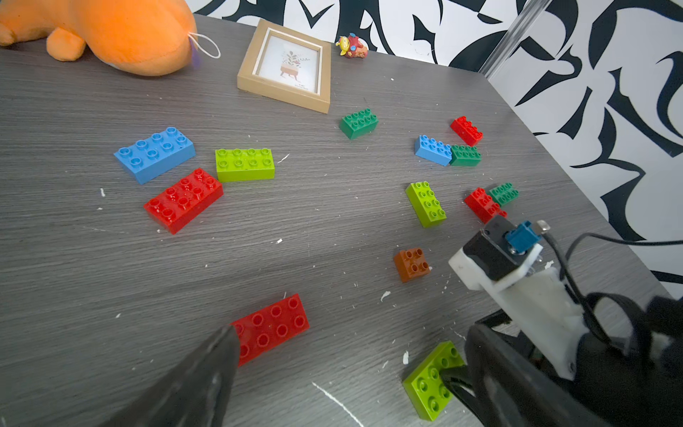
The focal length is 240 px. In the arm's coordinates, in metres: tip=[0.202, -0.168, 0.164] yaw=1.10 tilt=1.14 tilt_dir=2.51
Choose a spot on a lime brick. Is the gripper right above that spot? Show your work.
Lime brick: pixel (428, 392)
Going straight down, the gripper lands at: (293, 370)
Error right in the picture ≈ 0.123 m
Error up in the picture ≈ -0.015 m
Picture right, in the arm's axes = (cos(yaw), sin(yaw)) = (cos(1.10), sin(1.10)) = (0.454, 0.891)
Picture up, in the arm's axes = (-sin(yaw), cos(yaw)) = (-0.891, 0.454)
Move = error right × picture right + error up × picture up = 0.123 × (0.454, 0.891) + (-0.015) × (-0.891, 0.454) = (0.069, 0.103) m
New position = tip + move = (0.202, -0.168) + (0.069, 0.103) = (0.271, -0.065) m
Distance to move = √(0.069² + 0.103²) = 0.124 m
Lined up (within 0.02 m)? 0.124 ≥ 0.02, so no
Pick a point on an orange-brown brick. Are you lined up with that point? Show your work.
Orange-brown brick: pixel (411, 264)
Going straight down, the gripper lands at: (293, 370)
Error right in the picture ≈ 0.123 m
Error up in the picture ≈ 0.100 m
Picture right, in the arm's axes = (cos(yaw), sin(yaw)) = (cos(1.10), sin(1.10)) = (0.454, 0.891)
Picture up, in the arm's axes = (-sin(yaw), cos(yaw)) = (-0.891, 0.454)
Move = error right × picture right + error up × picture up = 0.123 × (0.454, 0.891) + 0.100 × (-0.891, 0.454) = (-0.033, 0.155) m
New position = tip + move = (0.202, -0.168) + (-0.033, 0.155) = (0.169, -0.013) m
Distance to move = √((-0.033)² + 0.155²) = 0.158 m
Lined up (within 0.02 m)? 0.158 ≥ 0.02, so no
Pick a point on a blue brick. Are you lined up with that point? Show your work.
Blue brick: pixel (155, 154)
Going straight down, the gripper lands at: (293, 370)
Error right in the picture ≈ -0.172 m
Error up in the picture ≈ 0.174 m
Picture right, in the arm's axes = (cos(yaw), sin(yaw)) = (cos(1.10), sin(1.10)) = (0.454, 0.891)
Picture up, in the arm's axes = (-sin(yaw), cos(yaw)) = (-0.891, 0.454)
Move = error right × picture right + error up × picture up = -0.172 × (0.454, 0.891) + 0.174 × (-0.891, 0.454) = (-0.233, -0.074) m
New position = tip + move = (0.202, -0.168) + (-0.233, -0.074) = (-0.031, -0.242) m
Distance to move = √((-0.233)² + (-0.074)²) = 0.244 m
Lined up (within 0.02 m)? 0.244 ≥ 0.02, so no
